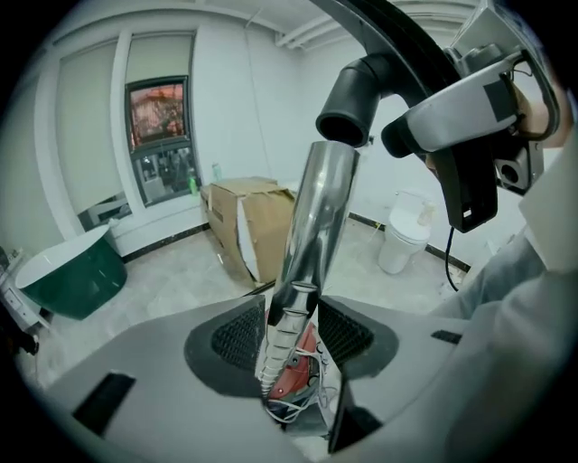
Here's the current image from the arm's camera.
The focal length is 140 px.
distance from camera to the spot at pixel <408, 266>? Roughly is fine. 1018 mm
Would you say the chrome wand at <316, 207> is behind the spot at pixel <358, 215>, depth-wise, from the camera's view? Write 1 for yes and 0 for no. 0
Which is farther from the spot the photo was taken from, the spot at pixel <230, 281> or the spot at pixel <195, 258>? the spot at pixel <195, 258>
